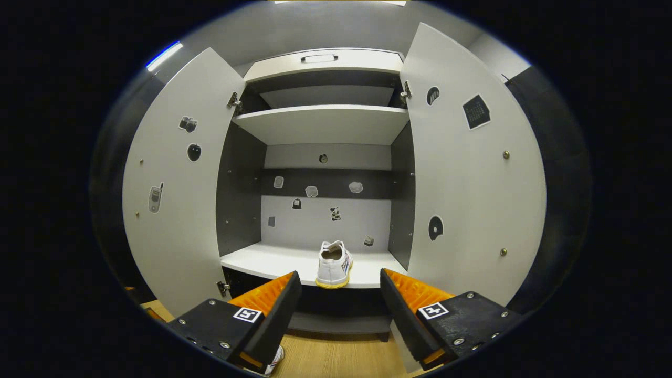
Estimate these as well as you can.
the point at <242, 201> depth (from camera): 0.506 metres.
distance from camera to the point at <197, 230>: 0.281 metres.
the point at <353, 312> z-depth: 0.435 metres.
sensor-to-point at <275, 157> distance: 0.654 metres.
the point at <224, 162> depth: 0.389 metres.
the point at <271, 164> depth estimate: 0.654 metres.
